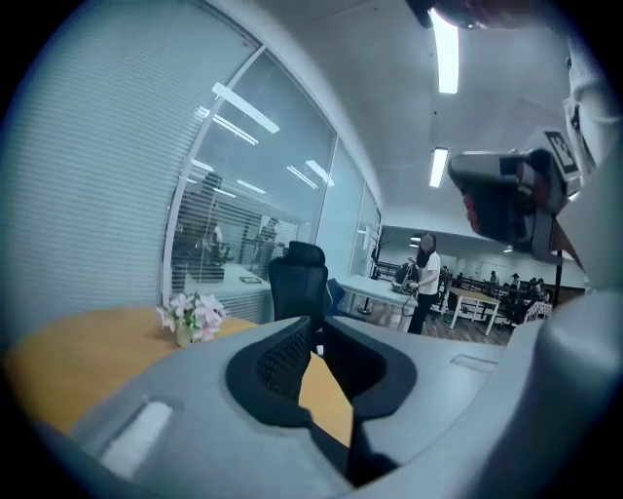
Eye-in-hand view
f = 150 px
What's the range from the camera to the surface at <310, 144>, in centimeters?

It's 110.5 centimeters away.

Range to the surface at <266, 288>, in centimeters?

Roughly 101.4 centimeters from the viewpoint.

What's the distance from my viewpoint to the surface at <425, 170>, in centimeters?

Roughly 284.8 centimeters.

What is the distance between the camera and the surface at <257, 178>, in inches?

31.5 inches from the camera.

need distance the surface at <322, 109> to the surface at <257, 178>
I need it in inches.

The distance is about 41.2 inches.

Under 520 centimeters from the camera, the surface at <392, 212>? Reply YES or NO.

YES

